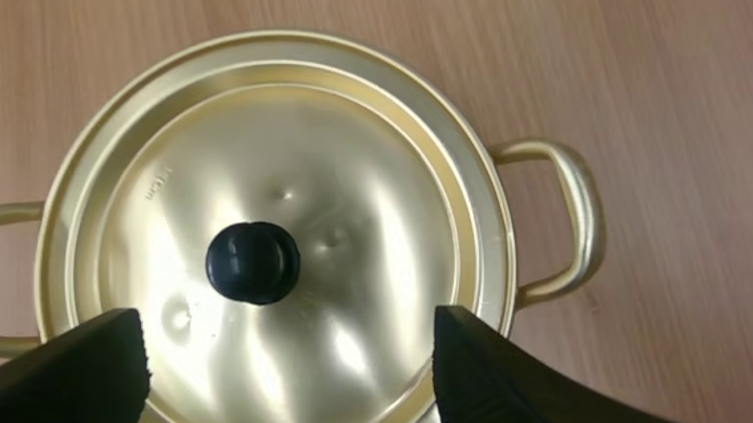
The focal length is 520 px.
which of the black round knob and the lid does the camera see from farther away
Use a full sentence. Of the two, the black round knob and the lid, the farther is the lid.
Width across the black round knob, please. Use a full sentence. A grasp on the black round knob requires a jaw opening of about 3.0 centimetres.
